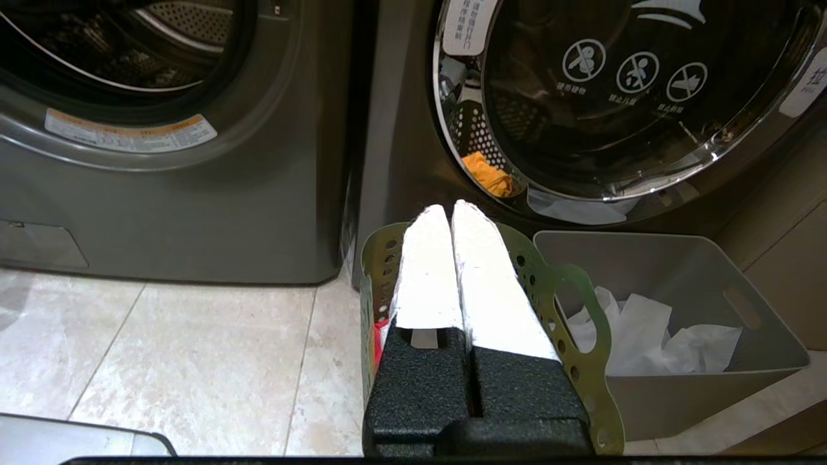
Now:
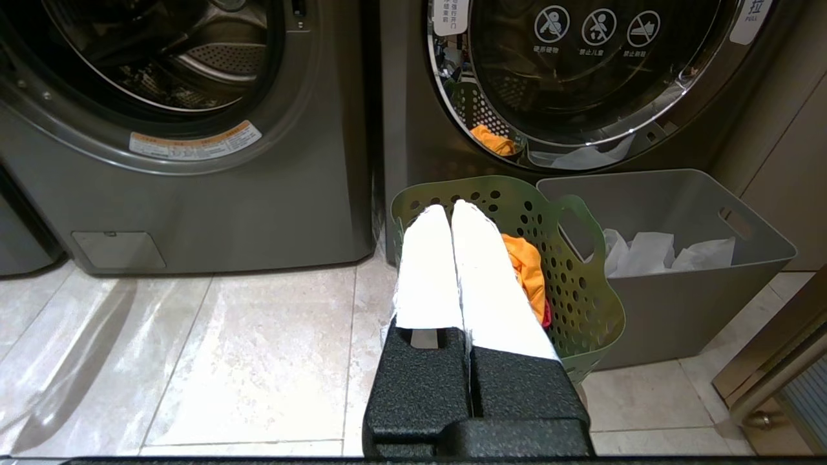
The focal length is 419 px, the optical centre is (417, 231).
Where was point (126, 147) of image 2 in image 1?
[41, 124]
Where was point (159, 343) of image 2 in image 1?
[66, 364]
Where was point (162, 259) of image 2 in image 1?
[83, 258]
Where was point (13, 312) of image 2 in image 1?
out of view
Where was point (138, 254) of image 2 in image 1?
[53, 250]
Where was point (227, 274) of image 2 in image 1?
[163, 282]
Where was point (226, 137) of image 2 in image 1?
[172, 131]
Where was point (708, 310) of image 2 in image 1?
[701, 403]
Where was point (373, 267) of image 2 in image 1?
[335, 290]
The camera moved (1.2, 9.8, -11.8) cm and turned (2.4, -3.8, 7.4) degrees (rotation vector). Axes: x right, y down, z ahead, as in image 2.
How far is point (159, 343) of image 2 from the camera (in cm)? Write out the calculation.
In image 1: (66, 364)
Lens distortion: small
Without the rotation = (66, 364) rotated by (-2.4, 3.8, -7.4) degrees = (126, 418)
Disparity in y = 418 - 343 = 75 px
Pixels from centre = 418 - 231 = 187 px
Depth = (focal length × move down - pixels from centre × move ahead) / disparity = (419 × 9.8 - 187 × (-11.8)) / 75 = (4106.2 - (-2206.6)) / 75 = 6312.8 / 75 = 84.2 cm
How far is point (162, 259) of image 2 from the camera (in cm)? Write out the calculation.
In image 1: (83, 258)
Lens distortion: small
Without the rotation = (83, 258) rotated by (-2.4, 3.8, -7.4) degrees = (131, 313)
Disparity in y = 313 - 259 = 54 px
Pixels from centre = 313 - 231 = 82 px
Depth = (focal length × move down - pixels from centre × move ahead) / disparity = (419 × 9.8 - 82 × (-11.8)) / 54 = (4106.2 - (-967.6)) / 54 = 5073.8 / 54 = 94.0 cm
